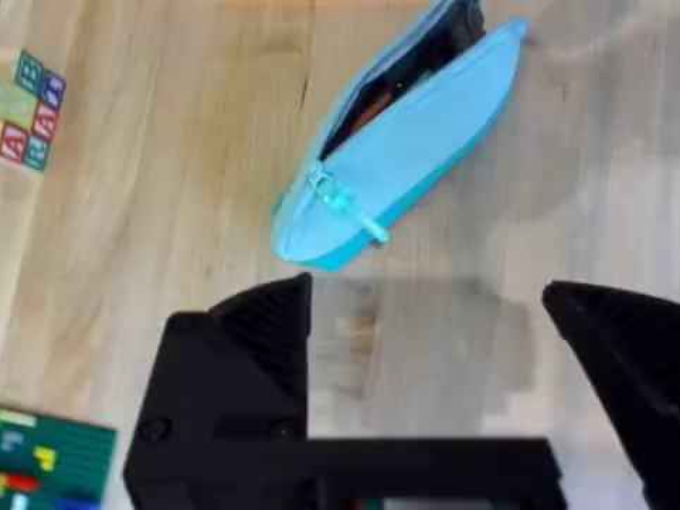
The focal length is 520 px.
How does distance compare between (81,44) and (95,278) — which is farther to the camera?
(81,44)

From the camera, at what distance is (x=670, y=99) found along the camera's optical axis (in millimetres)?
430

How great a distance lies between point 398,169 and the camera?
0.365m

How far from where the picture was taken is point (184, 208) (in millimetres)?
444

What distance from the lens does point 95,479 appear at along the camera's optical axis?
0.406 metres

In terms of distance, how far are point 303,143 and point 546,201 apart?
0.671 ft

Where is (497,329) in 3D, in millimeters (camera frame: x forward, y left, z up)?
(409, -123, -58)

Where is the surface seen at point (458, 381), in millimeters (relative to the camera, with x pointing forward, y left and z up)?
(404, -91, -98)

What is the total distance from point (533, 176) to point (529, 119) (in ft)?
0.159

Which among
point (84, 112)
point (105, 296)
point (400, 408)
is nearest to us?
point (400, 408)

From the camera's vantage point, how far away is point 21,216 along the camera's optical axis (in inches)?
17.86

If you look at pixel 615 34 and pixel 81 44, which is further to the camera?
pixel 81 44

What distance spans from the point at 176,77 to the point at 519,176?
0.313 metres

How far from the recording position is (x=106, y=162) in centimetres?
45.7

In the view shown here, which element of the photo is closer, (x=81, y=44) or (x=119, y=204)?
(x=119, y=204)

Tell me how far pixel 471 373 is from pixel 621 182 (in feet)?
0.633

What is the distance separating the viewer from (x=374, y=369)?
410 mm

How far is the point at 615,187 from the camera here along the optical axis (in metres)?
0.421

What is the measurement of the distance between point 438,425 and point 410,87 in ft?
0.827

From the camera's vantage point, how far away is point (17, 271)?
44.5 centimetres

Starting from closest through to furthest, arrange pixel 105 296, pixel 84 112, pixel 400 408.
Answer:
pixel 400 408
pixel 105 296
pixel 84 112

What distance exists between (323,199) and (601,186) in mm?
230

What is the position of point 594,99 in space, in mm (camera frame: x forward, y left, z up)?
(434, -207, 126)
